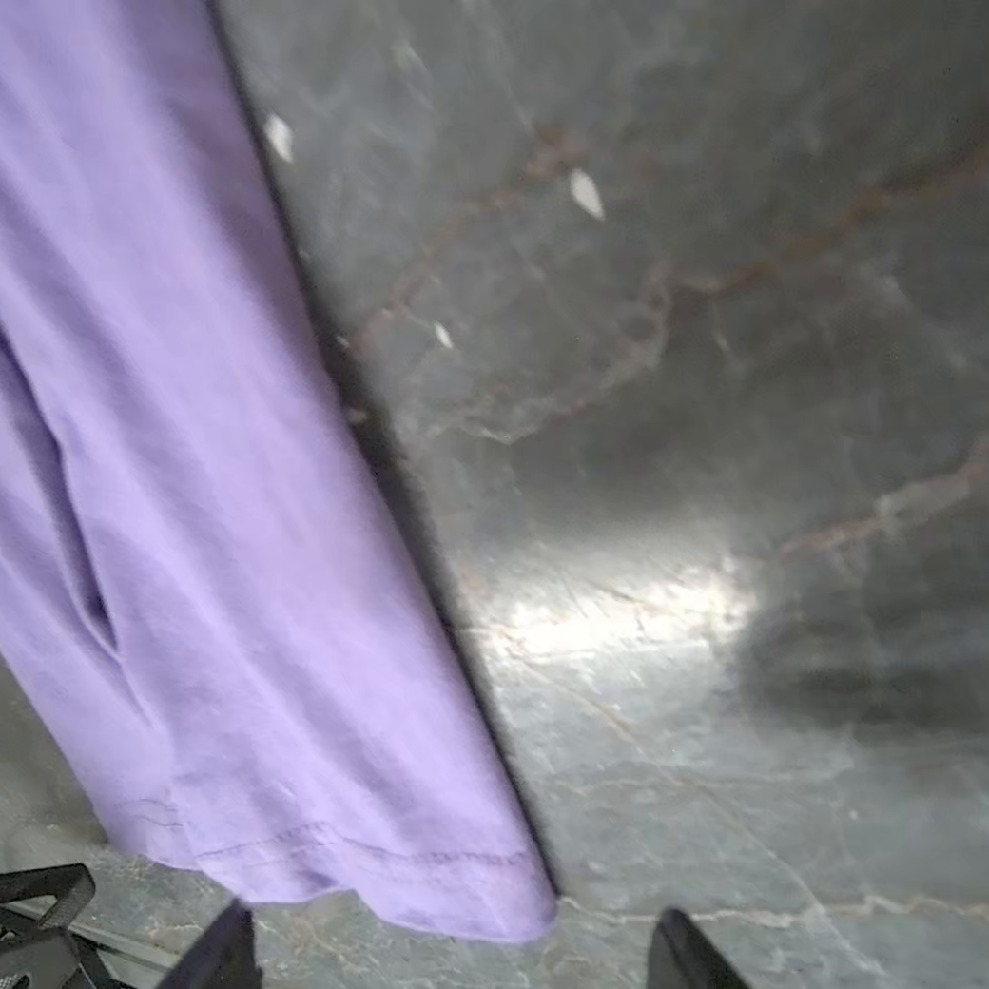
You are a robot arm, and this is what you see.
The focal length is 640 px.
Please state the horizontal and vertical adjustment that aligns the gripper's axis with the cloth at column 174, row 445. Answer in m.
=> left: 0.066 m, then up: 0.043 m
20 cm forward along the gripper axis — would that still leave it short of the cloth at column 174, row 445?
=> no
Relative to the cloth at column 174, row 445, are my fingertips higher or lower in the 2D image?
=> lower
